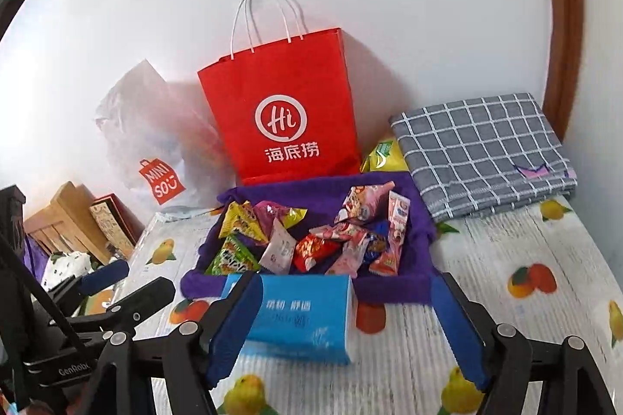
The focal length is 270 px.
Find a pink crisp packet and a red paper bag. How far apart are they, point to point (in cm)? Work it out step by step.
Pink crisp packet: pixel (362, 202), depth ≈ 37.9 cm
Red paper bag: pixel (278, 99), depth ≈ 37.3 cm
Difference in the image plane ≈ 20.2 cm
Depth difference = 37.9 - 37.3 = 0.6 cm
Straight-line distance = sqrt(difference in the image plane^2 + depth difference^2) = sqrt(20.2^2 + 0.6^2) = 20.2 cm
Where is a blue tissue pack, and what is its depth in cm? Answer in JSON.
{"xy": [305, 319], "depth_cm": 24.7}
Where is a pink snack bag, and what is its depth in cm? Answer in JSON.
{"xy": [386, 265], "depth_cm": 33.5}
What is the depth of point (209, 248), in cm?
37.5
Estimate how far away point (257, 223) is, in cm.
33.8
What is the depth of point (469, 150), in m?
0.436
